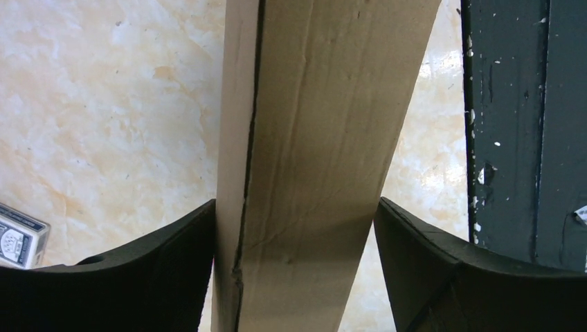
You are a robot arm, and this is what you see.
> Tell me the distance from the camera to the surface at (x=115, y=213).
Roughly 35.2 centimeters
> Is the surface at (x=259, y=143) set back farther from the camera than the surface at (x=351, y=254)?
No
> The surface at (x=351, y=254) and the surface at (x=529, y=170): distance?
Roughly 27.6 centimeters
> how far away is the surface at (x=120, y=30) from the camera in this shot
Roughly 27.9 centimeters
> Give the depth of the surface at (x=529, y=170) relative to the camera.
Roughly 29.9 centimeters
> I want the one farther from the camera, the surface at (x=412, y=40) or the surface at (x=172, y=186).
The surface at (x=172, y=186)
> I'd like to know the distance between the surface at (x=115, y=213) and the surface at (x=120, y=30).
Roughly 20.4 centimeters
